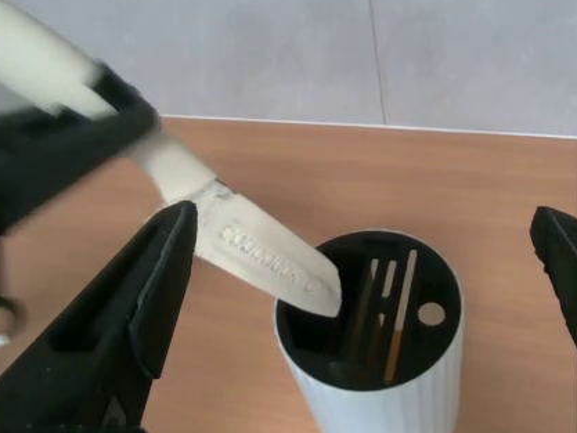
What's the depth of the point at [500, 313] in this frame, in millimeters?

523 millimeters.

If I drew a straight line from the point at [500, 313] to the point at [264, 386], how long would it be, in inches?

11.7 inches.

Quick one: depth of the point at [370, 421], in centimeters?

31.8 centimeters.

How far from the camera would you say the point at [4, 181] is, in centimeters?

19.5 centimeters.

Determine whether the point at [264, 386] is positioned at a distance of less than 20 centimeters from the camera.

No.

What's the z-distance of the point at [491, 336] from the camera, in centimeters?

50.6 centimeters.

